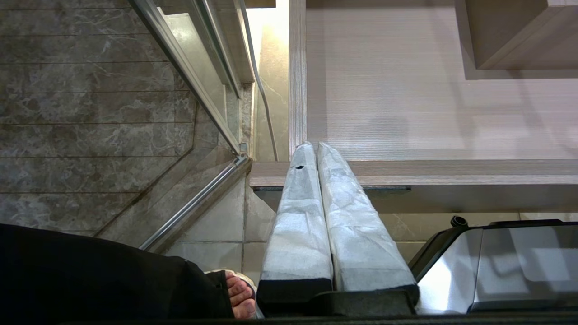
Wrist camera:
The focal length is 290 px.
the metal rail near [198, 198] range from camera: 532 mm
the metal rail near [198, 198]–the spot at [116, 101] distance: 284 mm
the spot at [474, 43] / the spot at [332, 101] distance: 197 mm
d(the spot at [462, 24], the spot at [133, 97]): 599 mm
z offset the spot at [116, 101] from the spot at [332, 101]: 244 mm
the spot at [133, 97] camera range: 611 mm
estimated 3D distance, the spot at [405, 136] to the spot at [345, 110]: 79 mm
